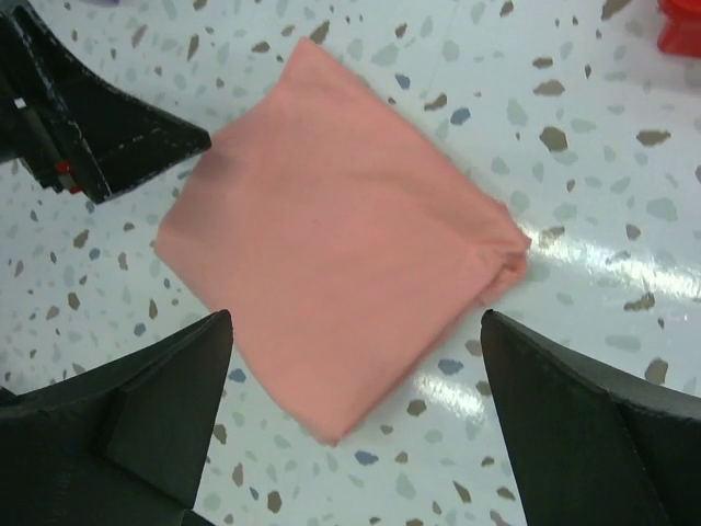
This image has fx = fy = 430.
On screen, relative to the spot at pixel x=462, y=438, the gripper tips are higher.
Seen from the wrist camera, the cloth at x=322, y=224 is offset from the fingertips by 2.8 cm left.
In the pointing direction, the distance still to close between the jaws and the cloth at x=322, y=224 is 17.0 cm.
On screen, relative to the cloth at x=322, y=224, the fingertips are lower.
